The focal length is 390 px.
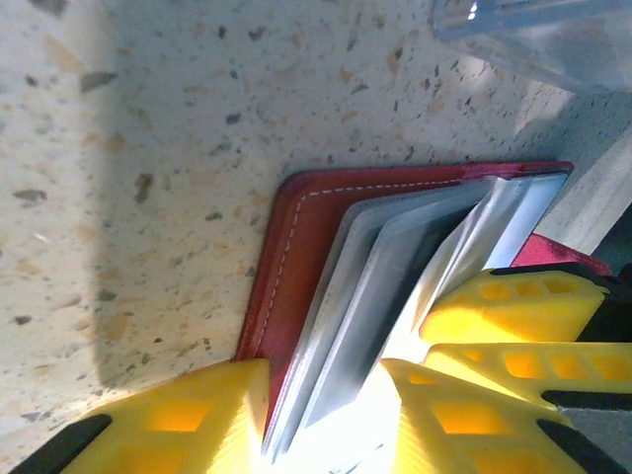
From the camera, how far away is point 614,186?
1.079ft

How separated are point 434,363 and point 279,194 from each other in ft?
0.300

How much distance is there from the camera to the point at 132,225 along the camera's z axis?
52 millimetres

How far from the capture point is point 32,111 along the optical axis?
38 millimetres

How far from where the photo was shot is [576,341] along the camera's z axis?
0.467 ft

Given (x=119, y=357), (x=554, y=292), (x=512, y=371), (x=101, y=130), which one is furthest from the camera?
(x=554, y=292)

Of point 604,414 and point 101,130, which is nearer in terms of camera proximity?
point 101,130

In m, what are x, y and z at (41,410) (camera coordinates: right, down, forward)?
(-0.043, 0.027, 0.060)

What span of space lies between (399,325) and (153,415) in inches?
3.21

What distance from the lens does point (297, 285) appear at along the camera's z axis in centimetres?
7.8

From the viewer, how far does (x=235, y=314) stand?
79 mm

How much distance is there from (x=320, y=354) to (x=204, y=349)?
30 mm

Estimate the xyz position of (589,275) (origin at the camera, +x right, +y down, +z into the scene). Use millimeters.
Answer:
(105, 15, 147)

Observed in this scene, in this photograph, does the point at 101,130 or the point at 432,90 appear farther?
the point at 432,90

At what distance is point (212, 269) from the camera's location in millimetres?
67

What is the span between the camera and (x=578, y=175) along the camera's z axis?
0.212 m

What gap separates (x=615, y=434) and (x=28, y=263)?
0.445 feet
